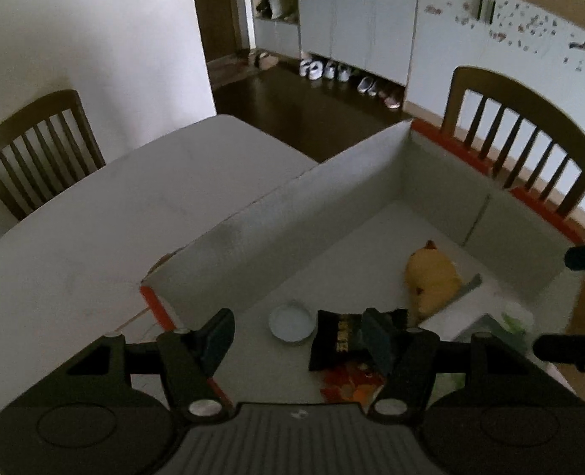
- point (37,192) to point (291,103) straight line (metres): 1.67
- point (125,19) to point (459,128) straight line (metres): 1.79
- point (333,248) to point (455,28) straight line (metres): 1.68
